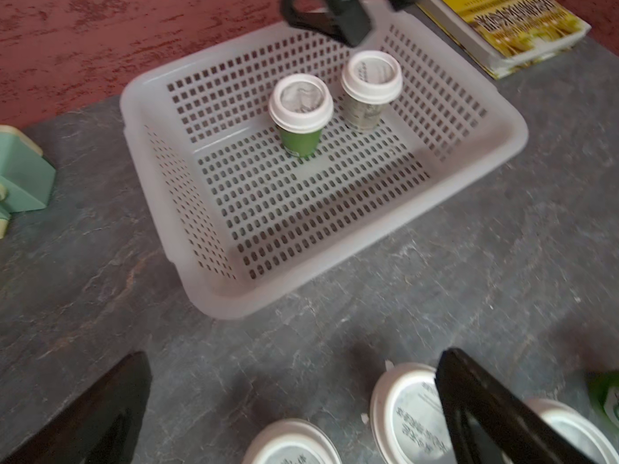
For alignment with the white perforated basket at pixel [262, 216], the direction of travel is left.
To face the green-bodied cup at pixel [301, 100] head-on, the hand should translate 0.3 inches to the right and 0.9 inches up.
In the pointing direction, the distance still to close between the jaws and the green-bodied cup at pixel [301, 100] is 11.5 inches.
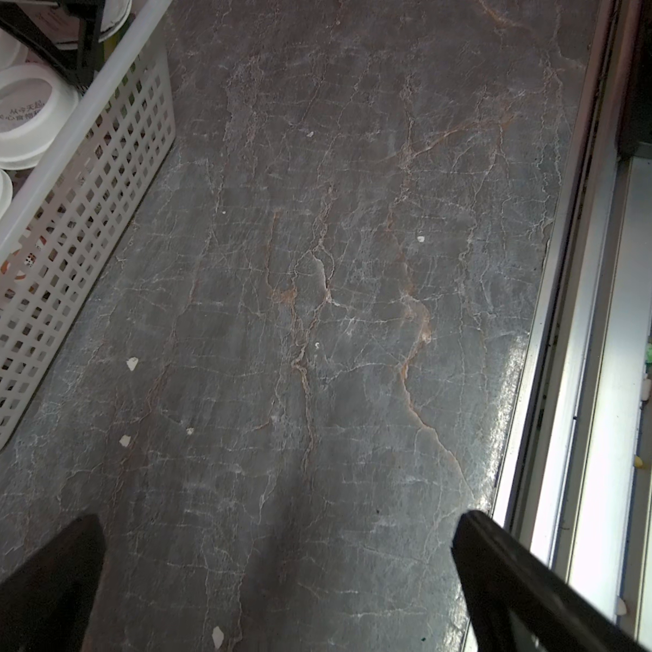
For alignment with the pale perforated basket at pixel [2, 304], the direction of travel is left.
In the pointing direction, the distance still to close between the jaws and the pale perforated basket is 4.4 inches.
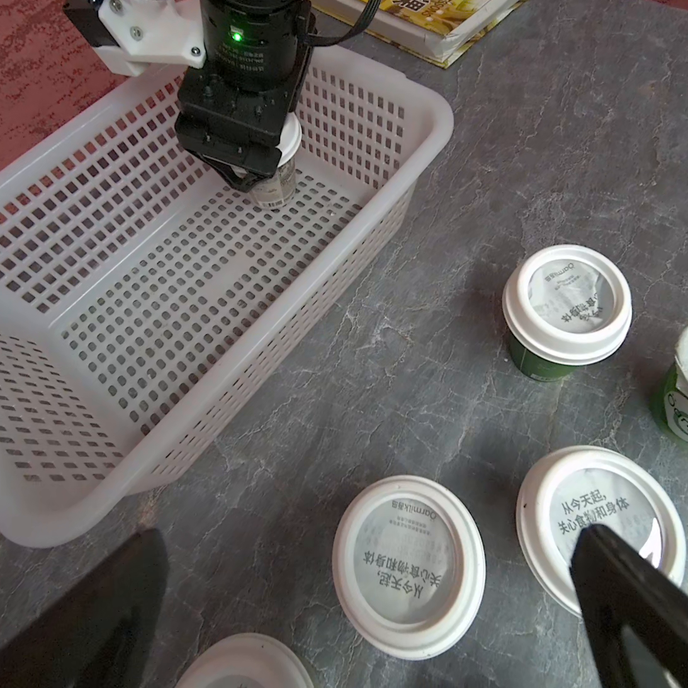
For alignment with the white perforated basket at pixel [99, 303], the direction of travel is left.
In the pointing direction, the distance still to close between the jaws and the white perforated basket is 10.9 inches.
